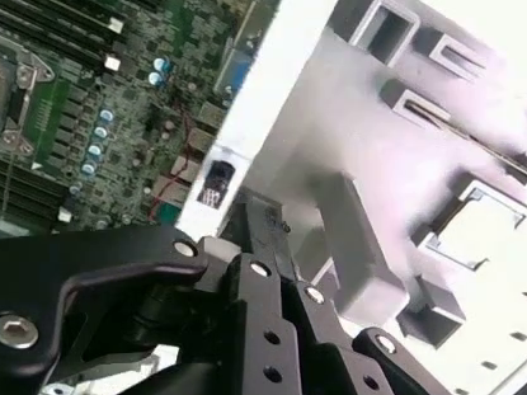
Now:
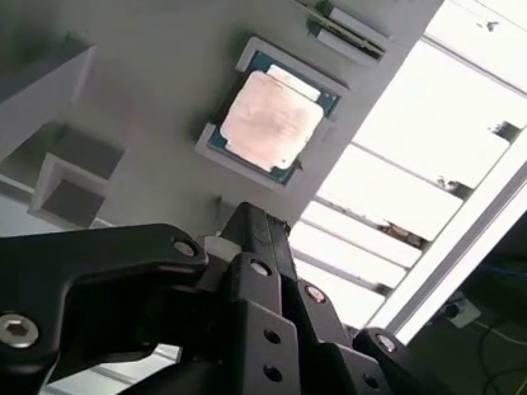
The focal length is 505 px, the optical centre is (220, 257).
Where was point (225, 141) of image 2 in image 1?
[439, 243]
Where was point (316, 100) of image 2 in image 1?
[510, 219]
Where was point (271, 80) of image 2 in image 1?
[482, 206]
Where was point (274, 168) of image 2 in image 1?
[471, 261]
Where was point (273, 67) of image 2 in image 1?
[484, 198]
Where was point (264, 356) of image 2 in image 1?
on the gripper
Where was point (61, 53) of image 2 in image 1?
[349, 192]
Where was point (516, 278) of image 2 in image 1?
out of view
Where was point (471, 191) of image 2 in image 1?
out of view
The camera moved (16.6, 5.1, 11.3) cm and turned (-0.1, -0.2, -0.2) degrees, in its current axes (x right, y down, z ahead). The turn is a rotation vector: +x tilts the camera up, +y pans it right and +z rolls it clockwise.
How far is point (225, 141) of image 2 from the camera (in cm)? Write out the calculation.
In image 1: (439, 243)
Lens distortion: small
Corrected for the turn = (439, 243) rotated by (0.1, 0.2, 0.2) degrees = (441, 243)
Shift in x = 441 - 225 = 216 px
Pixels from centre = 441 - 220 = 221 px
Depth = (focal length · move right - pixels from centre · move ahead) / shift = (505 · 16.6 - 221 · 11.3) / 216 = (8383 - 2497.3) / 216 = 5885.7 / 216 = 27.2 cm
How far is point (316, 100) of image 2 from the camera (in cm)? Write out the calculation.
In image 1: (510, 219)
Lens distortion: small
Corrected for the turn = (510, 219) rotated by (0.1, 0.2, 0.2) degrees = (513, 219)
Shift in x = 513 - 316 = 197 px
Pixels from centre = 513 - 220 = 293 px
Depth = (focal length · move right - pixels from centre · move ahead) / shift = (505 · 16.6 - 293 · 11.3) / 197 = (8383 - 3310.9) / 197 = 5072.1 / 197 = 25.7 cm
